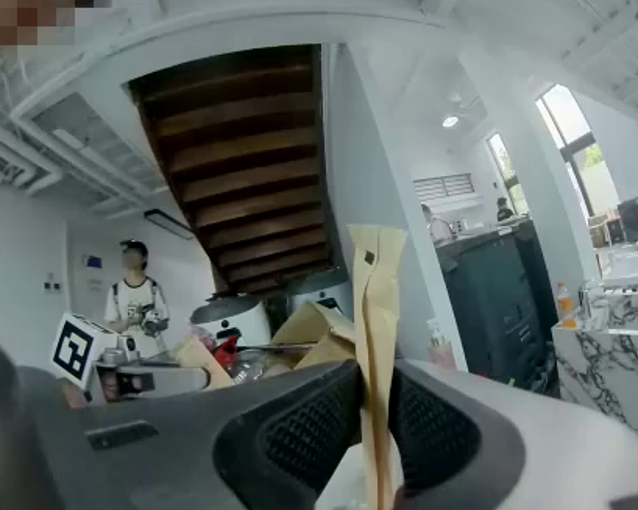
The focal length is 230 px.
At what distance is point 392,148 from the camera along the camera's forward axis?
1033 mm

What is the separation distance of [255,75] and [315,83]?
41.8 cm

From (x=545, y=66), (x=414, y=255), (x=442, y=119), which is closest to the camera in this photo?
(x=414, y=255)

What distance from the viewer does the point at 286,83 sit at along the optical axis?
1425 mm

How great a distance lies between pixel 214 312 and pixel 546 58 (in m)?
3.685

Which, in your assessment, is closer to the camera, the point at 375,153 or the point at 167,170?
the point at 375,153

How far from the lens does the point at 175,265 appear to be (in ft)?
9.721

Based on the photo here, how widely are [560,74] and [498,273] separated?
7.988ft

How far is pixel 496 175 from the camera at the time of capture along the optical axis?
338.2cm

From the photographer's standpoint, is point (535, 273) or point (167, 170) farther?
point (167, 170)

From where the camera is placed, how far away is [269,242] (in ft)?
8.020

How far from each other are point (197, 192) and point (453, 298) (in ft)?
6.457

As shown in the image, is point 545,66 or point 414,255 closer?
point 414,255

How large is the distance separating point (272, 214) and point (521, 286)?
2.040 metres

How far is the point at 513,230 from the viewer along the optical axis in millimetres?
1080

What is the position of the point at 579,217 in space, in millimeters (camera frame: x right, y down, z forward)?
(1420, -193, 791)

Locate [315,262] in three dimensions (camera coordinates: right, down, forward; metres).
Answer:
(-0.038, 0.089, 2.687)

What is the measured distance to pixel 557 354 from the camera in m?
0.681

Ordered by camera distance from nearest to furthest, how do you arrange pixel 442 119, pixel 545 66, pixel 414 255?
pixel 414 255
pixel 545 66
pixel 442 119

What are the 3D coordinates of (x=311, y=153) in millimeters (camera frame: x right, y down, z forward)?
(-87, -825, 1855)

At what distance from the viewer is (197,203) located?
6.275ft

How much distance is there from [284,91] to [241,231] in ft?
4.157

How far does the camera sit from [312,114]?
5.258ft
